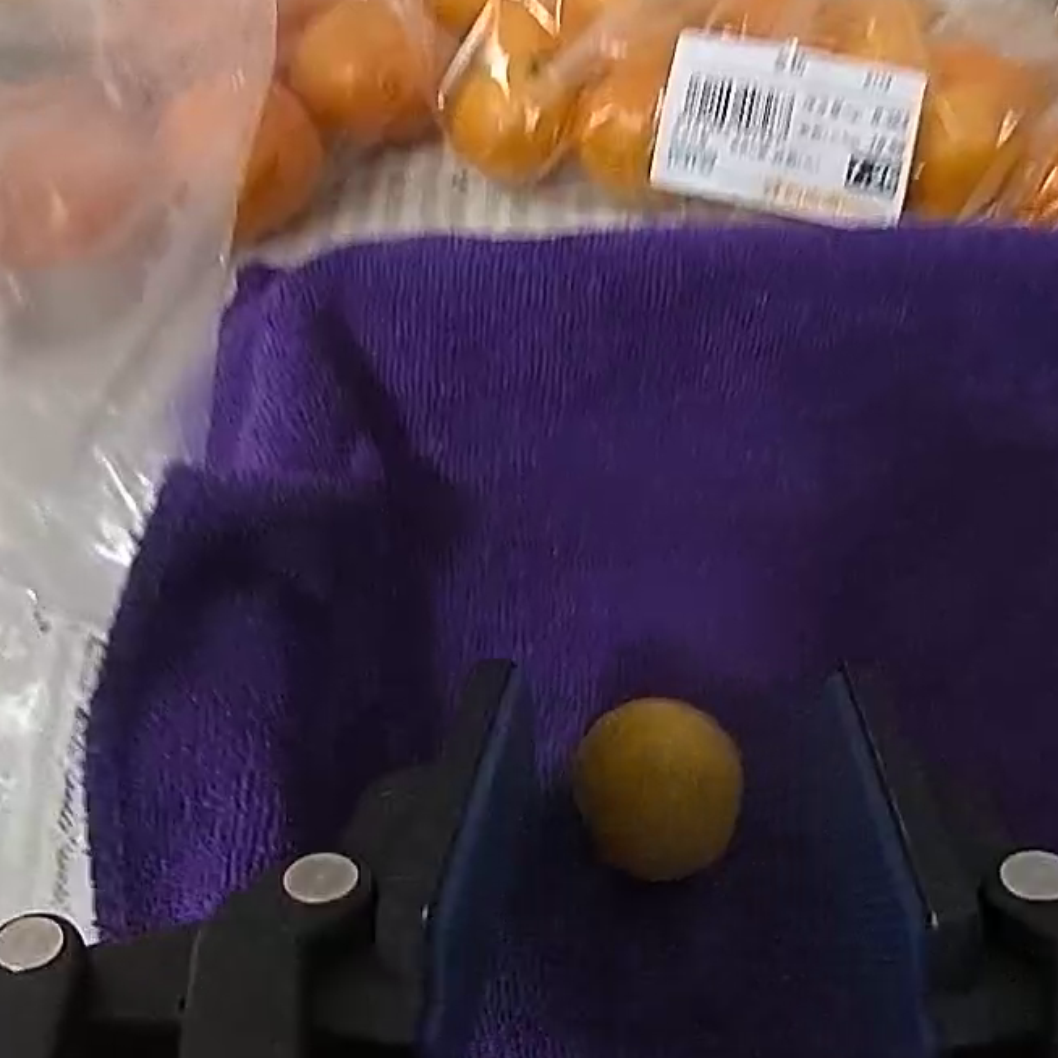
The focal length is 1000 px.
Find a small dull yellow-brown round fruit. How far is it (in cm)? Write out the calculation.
Position in the image: (657, 790)
Endpoints: (571, 790), (743, 790)
Size in the image = 743 - 571 = 172 px
Physical size: about 2.4 cm
Distance = focal length * physical size / size in the image = 1000 * 2.4 / 172 = 14.0 cm
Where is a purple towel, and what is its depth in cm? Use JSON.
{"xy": [1018, 479], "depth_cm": 18.5}
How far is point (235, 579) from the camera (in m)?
0.121
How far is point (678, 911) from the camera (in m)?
0.134
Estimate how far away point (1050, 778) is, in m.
0.150
